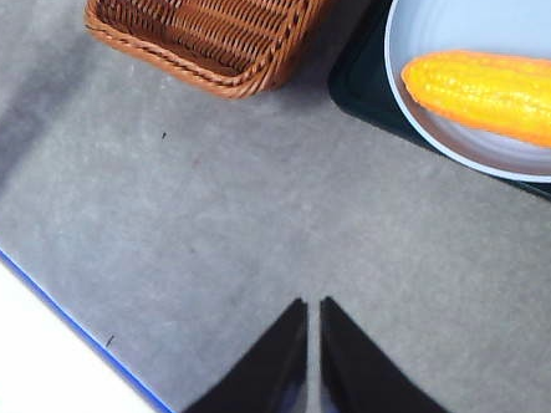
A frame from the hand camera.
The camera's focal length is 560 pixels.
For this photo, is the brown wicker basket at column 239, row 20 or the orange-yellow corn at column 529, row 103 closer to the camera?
The orange-yellow corn
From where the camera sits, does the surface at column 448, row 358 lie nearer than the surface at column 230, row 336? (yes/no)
Yes
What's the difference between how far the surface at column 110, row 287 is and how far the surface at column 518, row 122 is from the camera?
About 13.9 centimeters
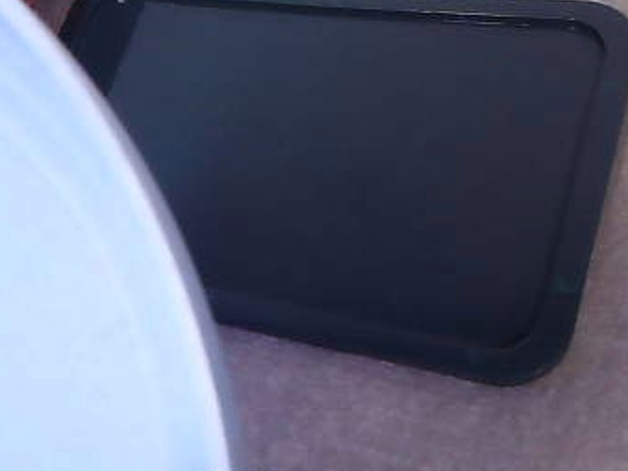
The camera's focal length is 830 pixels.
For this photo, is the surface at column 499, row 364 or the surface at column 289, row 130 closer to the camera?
The surface at column 499, row 364
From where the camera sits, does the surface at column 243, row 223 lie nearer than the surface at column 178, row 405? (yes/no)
No
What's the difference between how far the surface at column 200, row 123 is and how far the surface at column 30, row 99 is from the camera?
About 26.1 centimeters
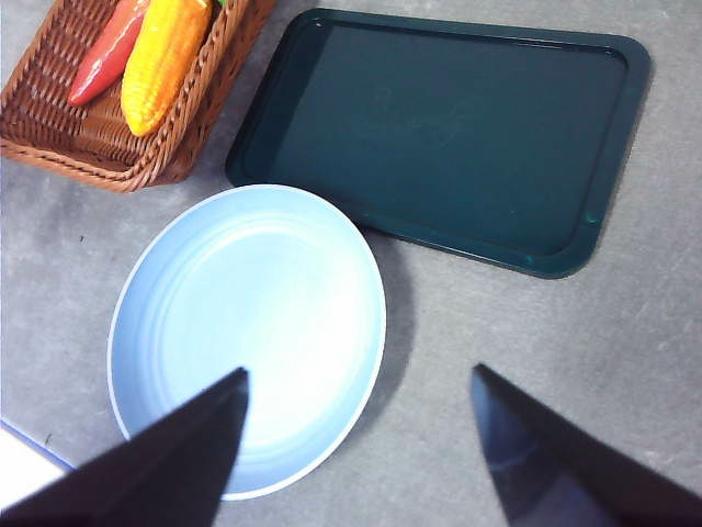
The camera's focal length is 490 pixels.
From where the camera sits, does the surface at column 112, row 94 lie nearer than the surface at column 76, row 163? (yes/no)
No
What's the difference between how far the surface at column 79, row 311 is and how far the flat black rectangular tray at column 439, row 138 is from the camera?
About 6.0 centimeters
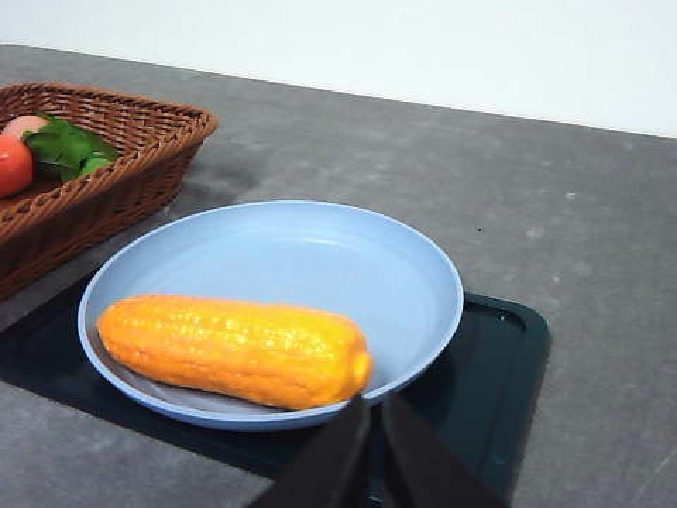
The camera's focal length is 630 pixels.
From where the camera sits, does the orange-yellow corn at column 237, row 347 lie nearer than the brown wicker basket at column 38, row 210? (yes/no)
Yes
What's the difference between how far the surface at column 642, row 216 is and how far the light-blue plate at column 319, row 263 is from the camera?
About 8.4 centimeters
